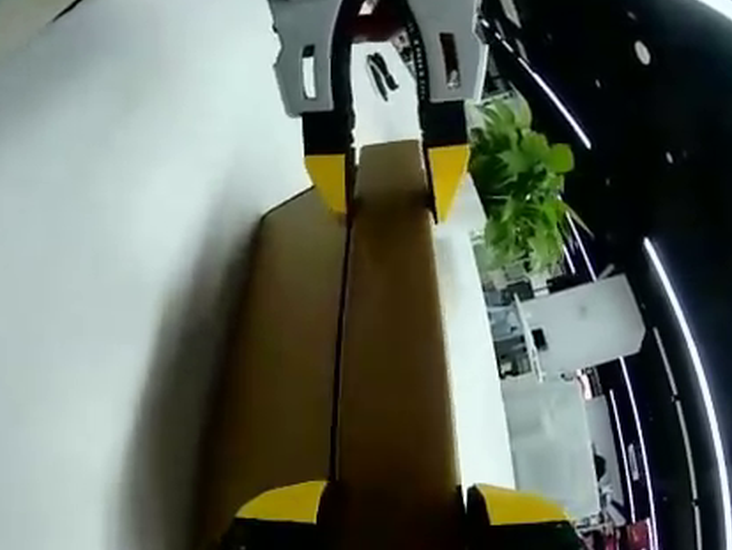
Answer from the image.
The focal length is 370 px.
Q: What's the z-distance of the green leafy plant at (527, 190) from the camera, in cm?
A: About 64.4cm from the camera.
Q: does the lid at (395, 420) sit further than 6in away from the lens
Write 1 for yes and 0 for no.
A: 0
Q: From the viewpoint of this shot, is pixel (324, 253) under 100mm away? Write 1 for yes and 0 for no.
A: 0
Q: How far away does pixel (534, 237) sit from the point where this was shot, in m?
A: Pixel (534, 237) sits about 0.679m away.
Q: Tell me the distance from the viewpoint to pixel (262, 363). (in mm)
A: That's 174mm.
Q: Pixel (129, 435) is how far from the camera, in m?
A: The camera is 0.140m from pixel (129, 435).
